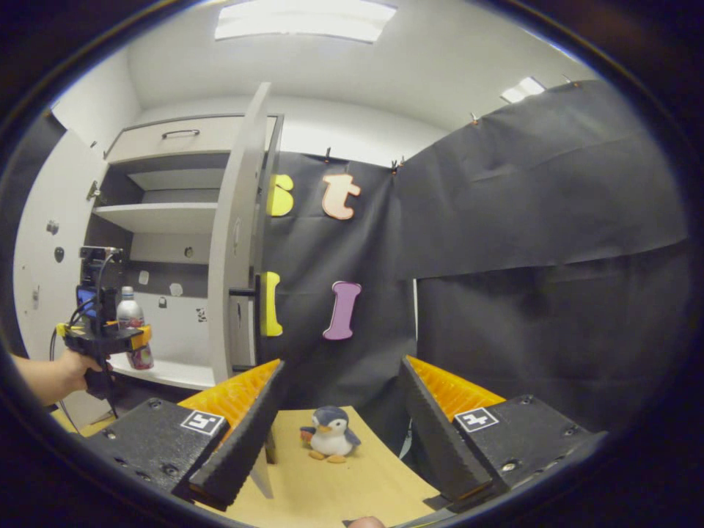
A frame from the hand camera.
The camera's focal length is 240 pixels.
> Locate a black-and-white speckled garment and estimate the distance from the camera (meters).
not in view
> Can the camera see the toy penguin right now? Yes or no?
yes
